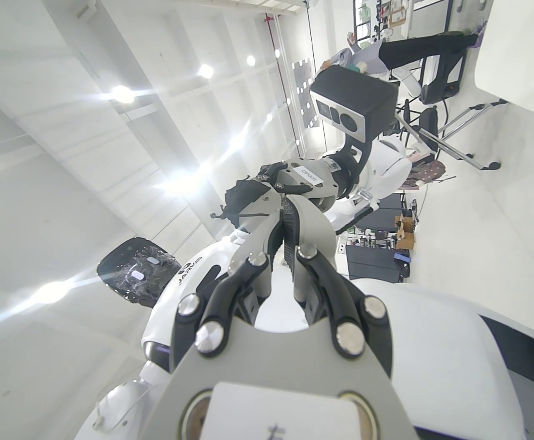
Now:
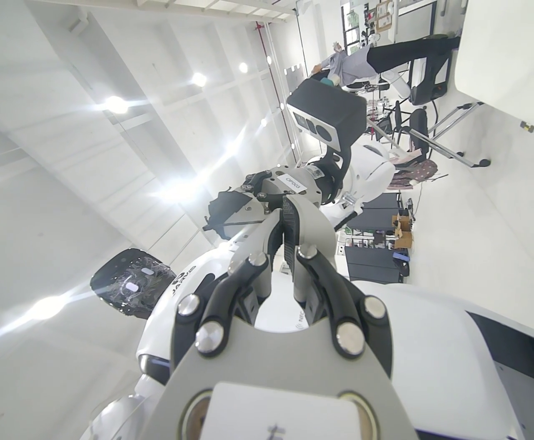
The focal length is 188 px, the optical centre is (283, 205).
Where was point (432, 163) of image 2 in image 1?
[440, 164]
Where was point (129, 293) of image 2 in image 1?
[134, 281]
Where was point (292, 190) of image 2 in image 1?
[309, 182]
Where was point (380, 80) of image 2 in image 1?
[391, 77]
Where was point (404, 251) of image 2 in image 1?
[405, 252]
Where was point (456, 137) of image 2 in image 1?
[466, 139]
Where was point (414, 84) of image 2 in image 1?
[425, 82]
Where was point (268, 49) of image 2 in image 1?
[276, 42]
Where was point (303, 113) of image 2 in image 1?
[327, 101]
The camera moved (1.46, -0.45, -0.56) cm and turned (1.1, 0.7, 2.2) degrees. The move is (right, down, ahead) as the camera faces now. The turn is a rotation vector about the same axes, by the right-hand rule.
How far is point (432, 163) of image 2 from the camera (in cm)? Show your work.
Same point in image 1: (440, 164)
Lens distortion: small
Corrected for the turn = (440, 164) rotated by (-1.1, -0.7, -2.2) degrees = (434, 162)
Shift in x = 434 − 432 = 2 px, too small to triangulate
Depth ≈ 166.7 cm
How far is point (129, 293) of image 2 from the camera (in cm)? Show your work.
Same point in image 1: (134, 281)
Lens distortion: small
Corrected for the turn = (134, 281) rotated by (-1.1, -0.7, -2.2) degrees = (132, 292)
Shift in x = 132 − 129 = 3 px, too small to triangulate
Depth ≈ 51.3 cm
